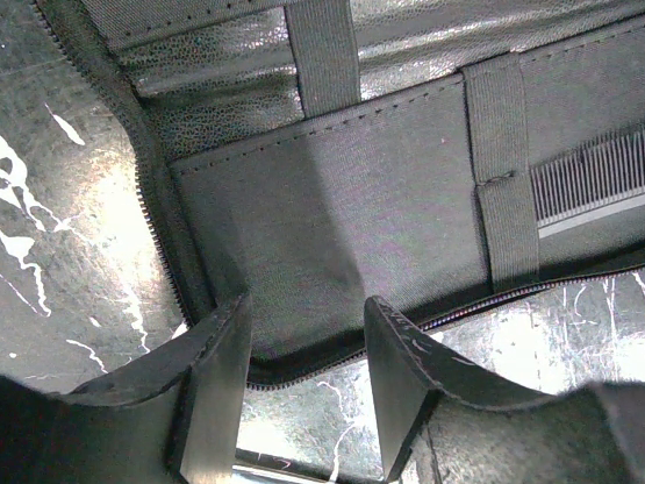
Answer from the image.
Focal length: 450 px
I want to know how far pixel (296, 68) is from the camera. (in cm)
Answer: 12.8 centimetres or so.
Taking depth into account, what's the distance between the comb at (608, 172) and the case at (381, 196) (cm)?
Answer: Somewhere around 8.3 centimetres.
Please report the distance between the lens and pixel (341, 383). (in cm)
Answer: Maybe 17.8 centimetres.
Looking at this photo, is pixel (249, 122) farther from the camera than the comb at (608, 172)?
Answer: no
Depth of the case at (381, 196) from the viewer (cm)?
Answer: 14.8 centimetres, roughly.
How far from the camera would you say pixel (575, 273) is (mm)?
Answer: Its depth is about 174 millimetres.
